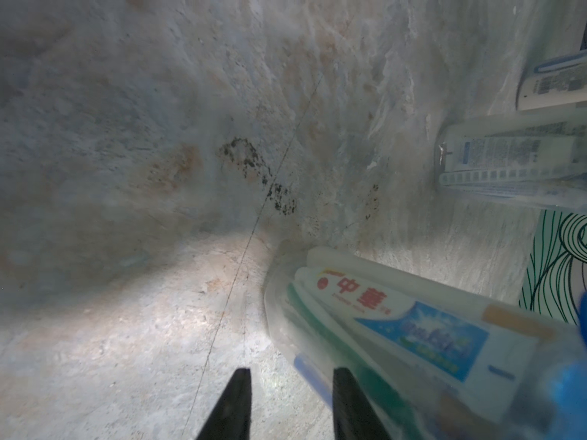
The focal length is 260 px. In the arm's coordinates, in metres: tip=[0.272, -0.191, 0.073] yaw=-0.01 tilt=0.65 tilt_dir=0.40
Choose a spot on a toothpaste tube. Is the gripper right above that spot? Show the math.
Toothpaste tube: at (404, 327)
Going straight down, the gripper lands at: (224, 302)
Gap right in the picture ≈ 0.042 m
Gap up in the picture ≈ 0.013 m (measured in the arm's xy plane; from this camera angle, the point appears below the landing spot)
Picture right, in the arm's axes = (cos(yaw), sin(yaw)) = (cos(-0.01), sin(-0.01)) = (1.000, -0.010)
Picture up, in the arm's axes = (-sin(yaw), cos(yaw)) = (0.010, 1.000)
Move = gap right · picture right + gap up · picture up = 0.042 · (1.000, -0.010) + 0.013 · (0.010, 1.000) = (0.042, 0.013) m
New position = tip + move = (0.272, -0.191) + (0.042, 0.013) = (0.314, -0.178) m
Length of the move = √(0.042² + 0.013²) = 0.044 m
Lined up (within 0.02 m)? 0.044 ≥ 0.02, so no
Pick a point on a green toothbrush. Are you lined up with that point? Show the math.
Green toothbrush: at (306, 312)
Going straight down, the gripper lands at: (224, 302)
Gap right in the picture ≈ 0.029 m
Gap up in the picture ≈ 0.003 m
Picture right, in the arm's axes = (cos(yaw), sin(yaw)) = (cos(-0.01), sin(-0.01)) = (1.000, -0.010)
Picture up, in the arm's axes = (-sin(yaw), cos(yaw)) = (0.010, 1.000)
Move = gap right · picture right + gap up · picture up = 0.029 · (1.000, -0.010) + 0.003 · (0.010, 1.000) = (0.029, 0.003) m
New position = tip + move = (0.272, -0.191) + (0.029, 0.003) = (0.301, -0.188) m
Length of the move = √(0.029² + 0.003²) = 0.029 m
Lined up (within 0.02 m)? 0.029 ≥ 0.02, so no
